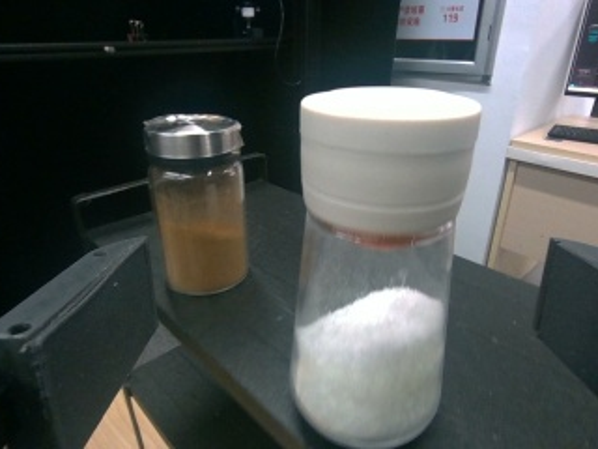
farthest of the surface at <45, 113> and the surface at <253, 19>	The surface at <253, 19>.
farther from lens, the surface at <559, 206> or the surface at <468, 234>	The surface at <468, 234>.
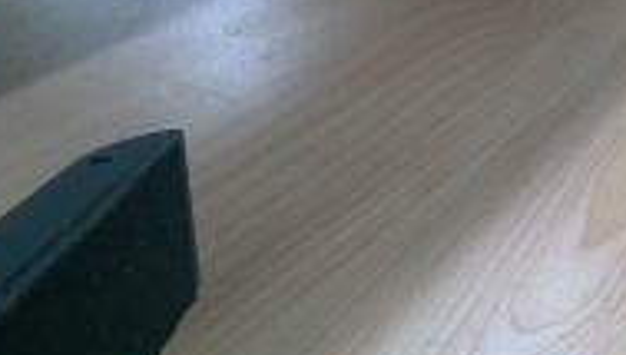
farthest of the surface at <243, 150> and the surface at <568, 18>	The surface at <568, 18>.
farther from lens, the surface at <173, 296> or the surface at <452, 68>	The surface at <452, 68>.
